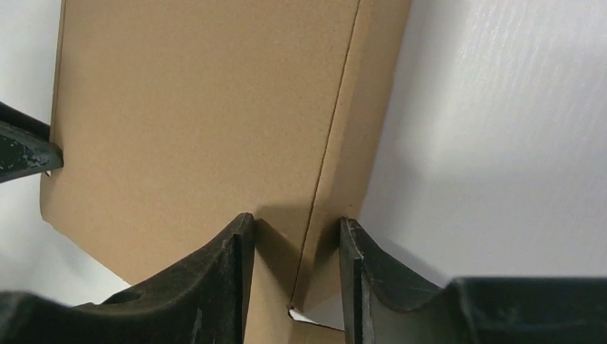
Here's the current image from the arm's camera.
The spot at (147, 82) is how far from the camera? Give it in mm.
187 millimetres.
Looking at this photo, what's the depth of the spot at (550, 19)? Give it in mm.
121 millimetres.
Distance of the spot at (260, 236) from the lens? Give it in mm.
150 millimetres.
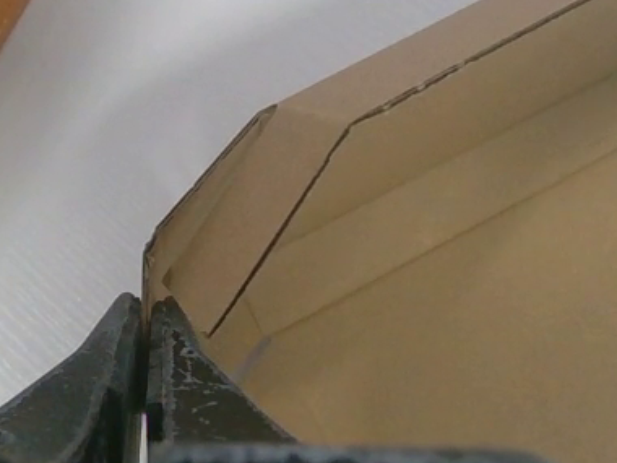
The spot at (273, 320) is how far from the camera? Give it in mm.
267 millimetres.
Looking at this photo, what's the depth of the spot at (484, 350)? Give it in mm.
280 millimetres.
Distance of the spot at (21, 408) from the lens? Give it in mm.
82 millimetres.
